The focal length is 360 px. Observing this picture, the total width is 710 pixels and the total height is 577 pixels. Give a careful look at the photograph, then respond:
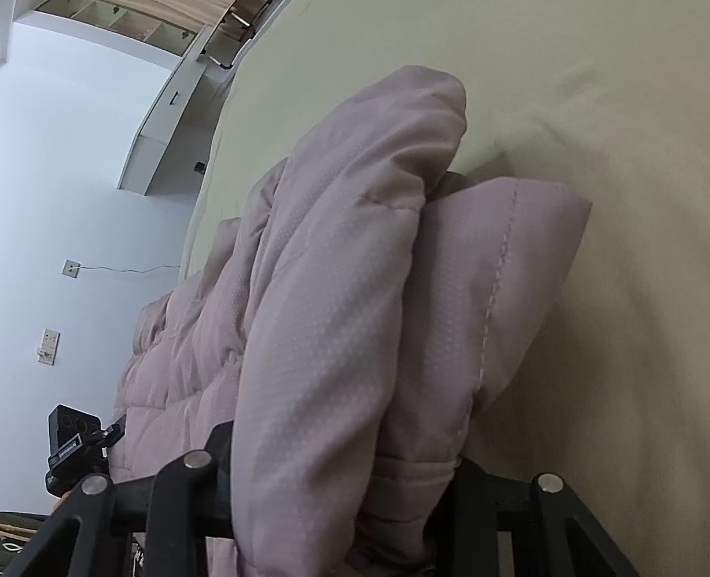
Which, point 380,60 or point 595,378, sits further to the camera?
point 380,60

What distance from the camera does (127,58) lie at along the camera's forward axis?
167.5 centimetres

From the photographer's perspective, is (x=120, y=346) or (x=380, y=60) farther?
(x=120, y=346)

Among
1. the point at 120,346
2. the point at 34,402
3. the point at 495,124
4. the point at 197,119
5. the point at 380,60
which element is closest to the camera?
the point at 495,124

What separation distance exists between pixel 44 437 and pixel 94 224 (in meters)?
1.223

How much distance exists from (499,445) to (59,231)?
2179 millimetres

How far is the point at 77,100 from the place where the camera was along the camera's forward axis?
1.641 meters

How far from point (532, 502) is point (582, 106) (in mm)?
212

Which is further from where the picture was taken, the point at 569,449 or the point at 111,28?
the point at 111,28

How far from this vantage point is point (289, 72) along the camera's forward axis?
0.674 meters

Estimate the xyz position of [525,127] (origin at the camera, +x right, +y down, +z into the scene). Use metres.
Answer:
(0.114, -0.105, 0.196)

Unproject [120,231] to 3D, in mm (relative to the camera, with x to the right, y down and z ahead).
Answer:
(-1365, -351, 1728)

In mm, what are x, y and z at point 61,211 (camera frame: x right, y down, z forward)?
(-1661, -465, 1474)

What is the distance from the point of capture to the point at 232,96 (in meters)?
1.133

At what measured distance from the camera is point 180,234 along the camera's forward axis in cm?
203.6

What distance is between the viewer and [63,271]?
141.5 centimetres

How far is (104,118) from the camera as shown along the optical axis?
1783mm

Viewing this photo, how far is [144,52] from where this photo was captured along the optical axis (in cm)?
176.7

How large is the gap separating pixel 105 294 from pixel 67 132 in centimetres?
118.8

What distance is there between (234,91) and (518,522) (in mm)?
1411

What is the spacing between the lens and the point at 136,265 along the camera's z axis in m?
1.754

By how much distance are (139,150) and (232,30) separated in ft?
4.988

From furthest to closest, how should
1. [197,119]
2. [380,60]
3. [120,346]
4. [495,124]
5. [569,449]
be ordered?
[197,119] → [120,346] → [380,60] → [495,124] → [569,449]
